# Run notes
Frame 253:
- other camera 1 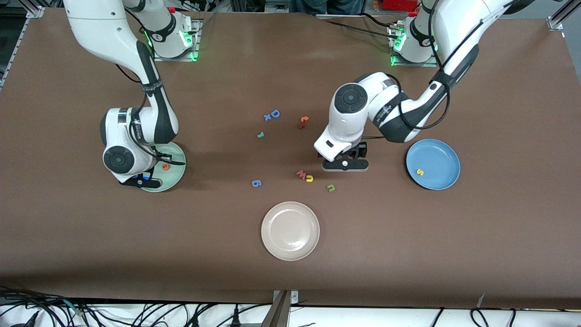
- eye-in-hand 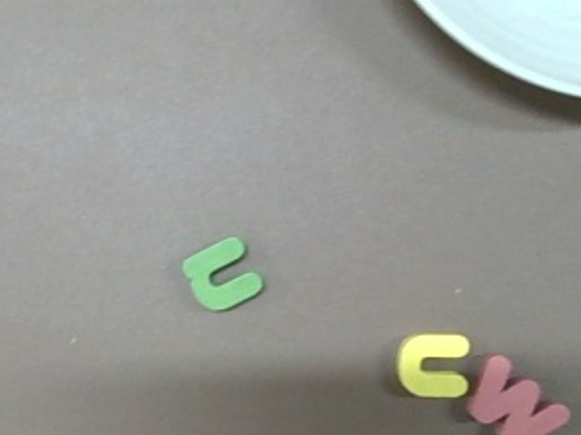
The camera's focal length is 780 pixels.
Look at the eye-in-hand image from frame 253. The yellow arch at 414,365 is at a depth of 11.2 inches.
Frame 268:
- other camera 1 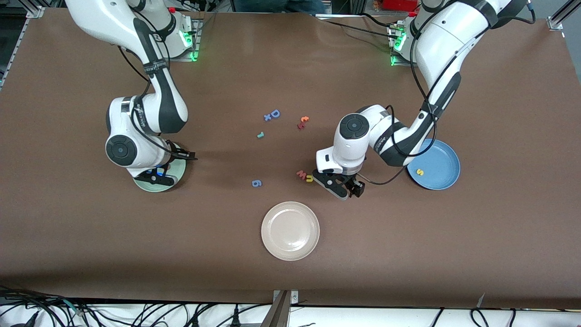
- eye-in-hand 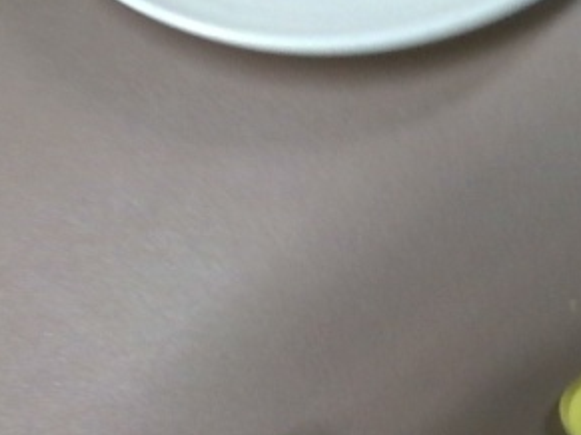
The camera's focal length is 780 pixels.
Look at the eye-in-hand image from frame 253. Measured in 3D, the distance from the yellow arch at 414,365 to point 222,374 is 2.8 inches.
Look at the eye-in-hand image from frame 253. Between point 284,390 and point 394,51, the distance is 5.1 inches.
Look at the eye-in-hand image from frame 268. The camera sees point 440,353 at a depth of 8.1 inches.
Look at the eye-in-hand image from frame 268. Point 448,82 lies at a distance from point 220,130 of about 2.4 inches.
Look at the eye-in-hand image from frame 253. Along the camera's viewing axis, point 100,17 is 11.4 inches out.
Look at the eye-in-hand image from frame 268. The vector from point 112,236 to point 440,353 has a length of 3.7 inches.
